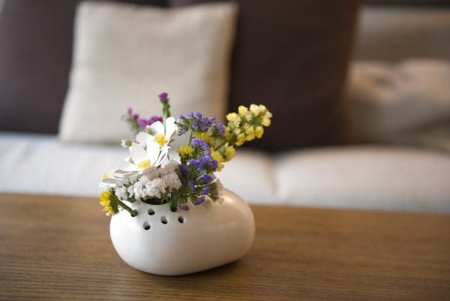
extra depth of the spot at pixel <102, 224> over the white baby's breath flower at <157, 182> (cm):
18
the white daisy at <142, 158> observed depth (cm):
70
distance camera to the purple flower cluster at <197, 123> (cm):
69
